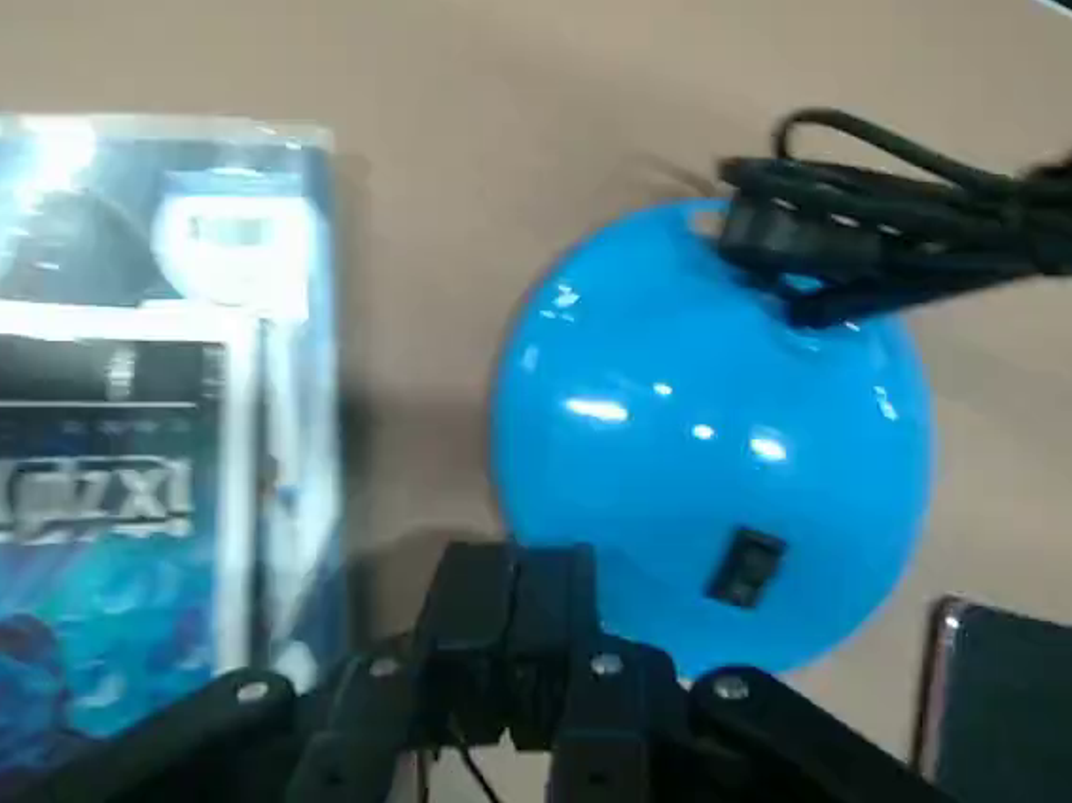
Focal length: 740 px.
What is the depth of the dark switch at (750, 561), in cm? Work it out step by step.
Real size ~ 2.0 cm
Opposite edges: (727, 605), (765, 535)
Size in the image = sqrt((765 - 727)**2 + (605 - 535)**2) = 80 px
Distance = focal length * real size / size in the image = 740 * 2.0 / 80 = 18.5 cm
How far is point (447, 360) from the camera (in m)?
0.20
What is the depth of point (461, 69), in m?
0.21
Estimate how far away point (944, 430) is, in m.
0.24
